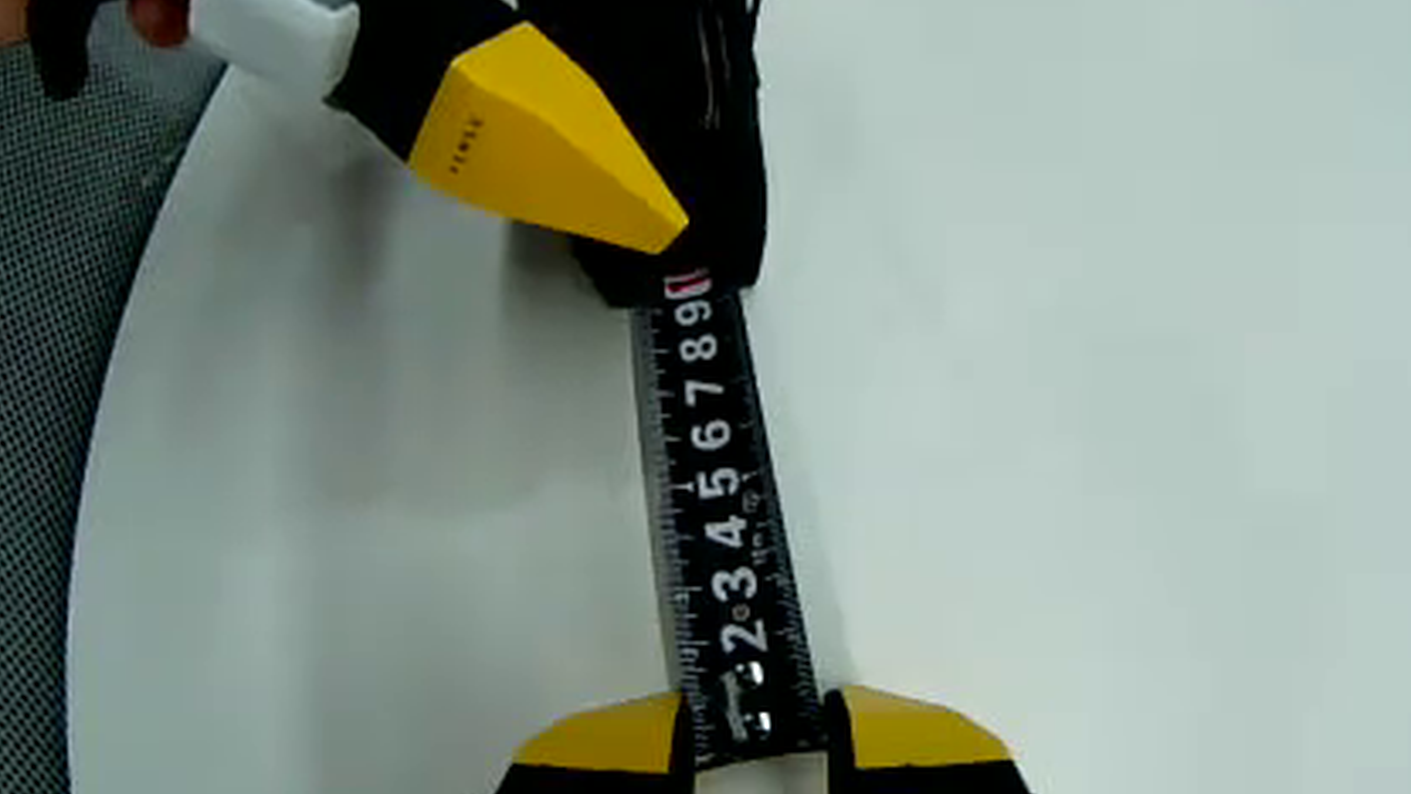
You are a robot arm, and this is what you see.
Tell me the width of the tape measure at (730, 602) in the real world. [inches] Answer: 0.9 inches
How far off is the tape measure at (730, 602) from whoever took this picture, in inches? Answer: 4.6 inches
